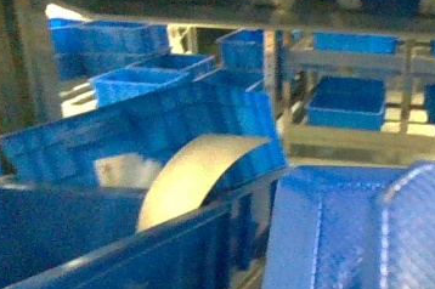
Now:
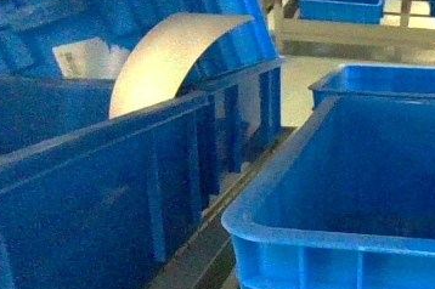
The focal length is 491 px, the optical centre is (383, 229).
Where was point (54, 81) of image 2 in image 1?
[92, 190]
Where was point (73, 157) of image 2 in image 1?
[117, 262]
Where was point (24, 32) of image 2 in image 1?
[73, 147]
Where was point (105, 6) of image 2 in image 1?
[145, 128]
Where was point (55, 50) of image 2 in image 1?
[96, 162]
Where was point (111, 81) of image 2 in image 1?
[142, 191]
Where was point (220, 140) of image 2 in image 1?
[233, 241]
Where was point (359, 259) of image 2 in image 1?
out of view
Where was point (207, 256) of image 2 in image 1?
out of view
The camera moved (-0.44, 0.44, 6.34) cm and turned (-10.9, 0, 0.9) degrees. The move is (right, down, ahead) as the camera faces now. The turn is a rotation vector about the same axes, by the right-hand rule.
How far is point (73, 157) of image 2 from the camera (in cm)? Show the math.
Same point in image 1: (117, 262)
Lens distortion: small
With the camera's turn undone = (117, 262) rotated by (10.9, 0, -0.9) degrees = (116, 172)
Disparity in x = 116 - 73 = 43 px
Pixels from centre = 116 - 383 = -267 px
Depth = (focal length · move right - pixels from centre · move ahead) / disparity = (491 · (-0.44) - (-267) · 6.34) / 43 = (-216.04 - (-1692.78)) / 43 = 1476.74 / 43 = 34.3 cm
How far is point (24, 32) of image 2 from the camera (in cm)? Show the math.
Same point in image 1: (73, 147)
Lens distortion: small
With the camera's turn undone = (73, 147) rotated by (10.9, 0, -0.9) degrees = (55, 52)
Disparity in x = 55 - 24 = 31 px
Pixels from centre = 55 - 383 = -328 px
Depth = (focal length · move right - pixels from centre · move ahead) / disparity = (491 · (-0.44) - (-328) · 6.34) / 31 = (-216.04 - (-2079.52)) / 31 = 1863.48 / 31 = 60.1 cm
